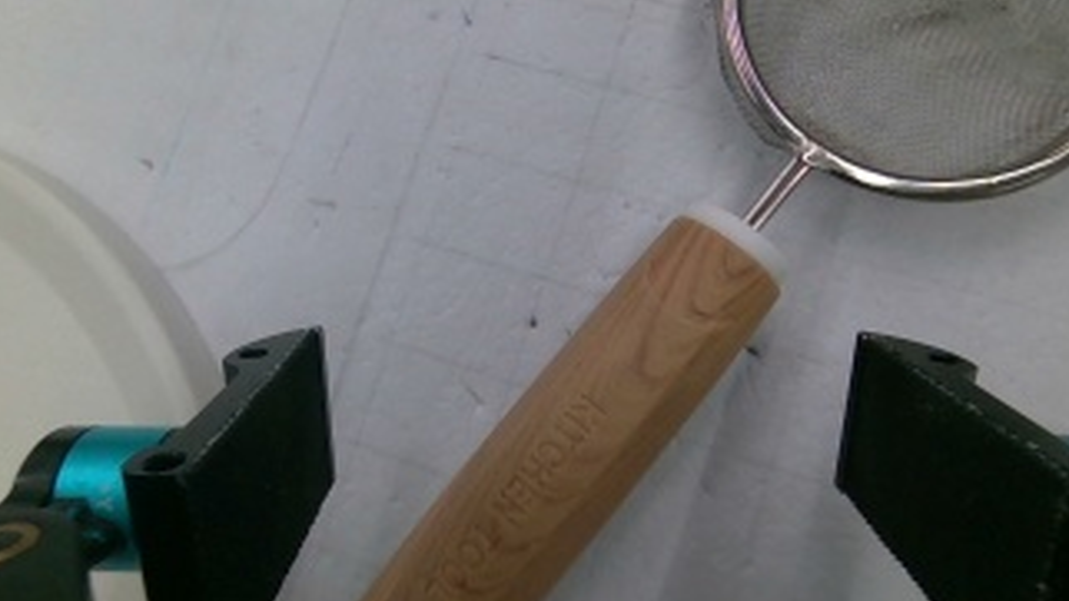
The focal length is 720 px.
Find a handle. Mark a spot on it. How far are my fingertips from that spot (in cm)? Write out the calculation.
Where the fingertips would meet: at (579, 386), depth ≈ 11.4 cm
Handle: at (516, 516), depth ≈ 11.0 cm
Ahead = object depth − fingertip depth = 11.0 − 11.4 = -0.4 cm
Right of the fingertips ≈ -1.0 cm
Down from the fingertips ≈ 2.0 cm
Total distance = √(ahead² + right² + down²) = √((-0.4)² + (-1.0)² + 2.0²) = 2.3 cm
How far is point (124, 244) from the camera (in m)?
0.139
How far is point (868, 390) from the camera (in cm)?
9.1
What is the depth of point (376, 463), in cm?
13.1
